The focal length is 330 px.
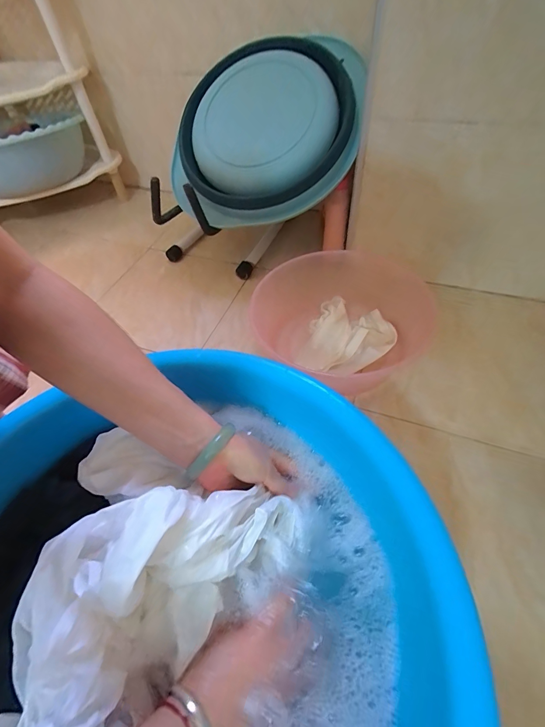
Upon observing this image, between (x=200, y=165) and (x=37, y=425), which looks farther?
(x=200, y=165)

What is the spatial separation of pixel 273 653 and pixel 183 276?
2.311 ft

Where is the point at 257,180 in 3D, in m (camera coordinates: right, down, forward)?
(-0.029, -0.353, 0.639)

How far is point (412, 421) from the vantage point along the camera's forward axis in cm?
51.2

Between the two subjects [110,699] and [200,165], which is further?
[200,165]

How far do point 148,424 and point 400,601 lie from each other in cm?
27.9

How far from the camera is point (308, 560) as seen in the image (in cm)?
33.9

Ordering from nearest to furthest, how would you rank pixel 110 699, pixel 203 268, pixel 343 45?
pixel 110 699 → pixel 343 45 → pixel 203 268

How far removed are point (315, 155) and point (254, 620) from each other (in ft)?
2.301

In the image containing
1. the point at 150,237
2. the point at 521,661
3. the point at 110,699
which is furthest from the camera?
the point at 150,237

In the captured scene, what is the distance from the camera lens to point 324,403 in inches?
13.70

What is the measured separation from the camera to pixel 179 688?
27.1 cm

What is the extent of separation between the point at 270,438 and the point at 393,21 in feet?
1.723

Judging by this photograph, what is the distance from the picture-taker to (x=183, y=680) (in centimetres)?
27.5

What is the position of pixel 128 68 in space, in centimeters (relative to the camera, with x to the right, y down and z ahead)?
(-36.2, -74.0, 83.3)

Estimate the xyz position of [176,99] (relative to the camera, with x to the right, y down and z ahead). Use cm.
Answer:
(-24.1, -66.5, 83.7)

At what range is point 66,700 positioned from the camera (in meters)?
0.247

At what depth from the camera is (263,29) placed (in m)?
0.675

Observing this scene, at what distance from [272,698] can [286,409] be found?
0.812 ft

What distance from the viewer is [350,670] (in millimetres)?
281

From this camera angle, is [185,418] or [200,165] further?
[200,165]

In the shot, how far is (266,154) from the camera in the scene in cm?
71.2

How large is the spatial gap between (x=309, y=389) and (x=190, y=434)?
0.134 meters
